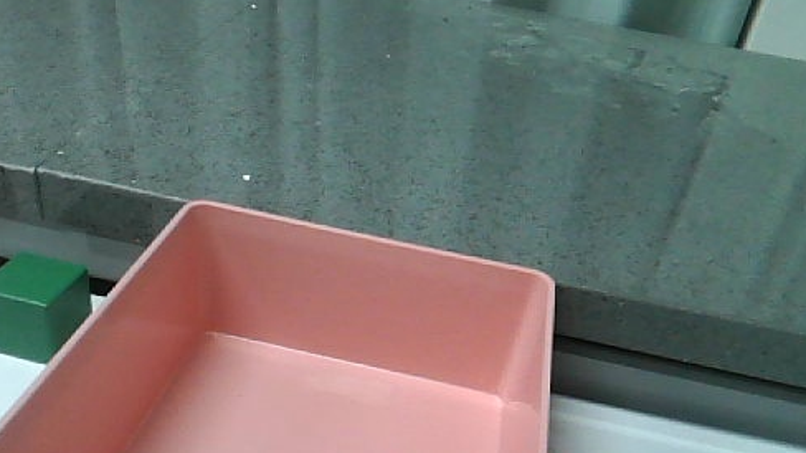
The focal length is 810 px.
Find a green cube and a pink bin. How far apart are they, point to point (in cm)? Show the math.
Green cube: at (35, 301), depth: about 49.7 cm
Pink bin: at (274, 364), depth: about 54.3 cm
Offset in the image plane: about 14.5 cm
Depth offset = 54.3 - 49.7 = 4.6 cm
Straight-line distance = sqrt(offset in the image plane^2 + depth offset^2) = sqrt(14.5^2 + 4.6^2) = 15.2 cm
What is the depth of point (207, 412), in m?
0.498
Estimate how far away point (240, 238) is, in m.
0.514
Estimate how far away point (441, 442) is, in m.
0.504
